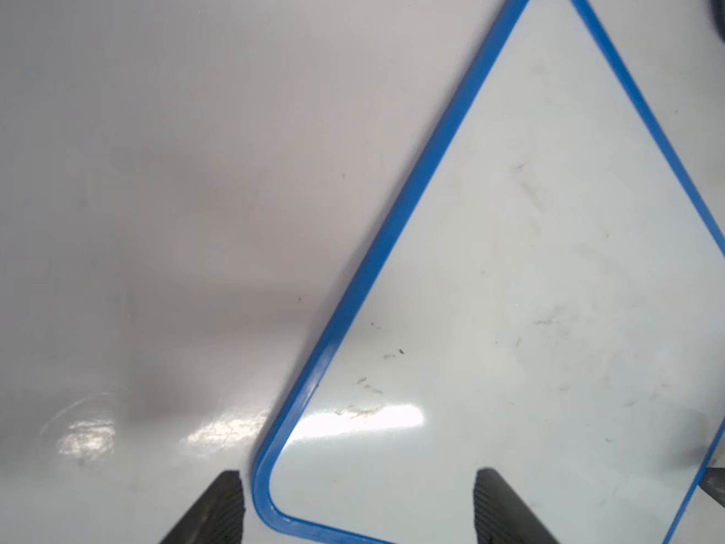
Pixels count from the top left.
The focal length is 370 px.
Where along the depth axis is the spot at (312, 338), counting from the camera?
~12 centimetres
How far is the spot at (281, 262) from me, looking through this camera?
~11 centimetres
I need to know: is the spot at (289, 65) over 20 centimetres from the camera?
No
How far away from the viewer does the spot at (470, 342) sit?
~15 centimetres
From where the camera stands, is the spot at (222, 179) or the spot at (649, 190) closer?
The spot at (222, 179)
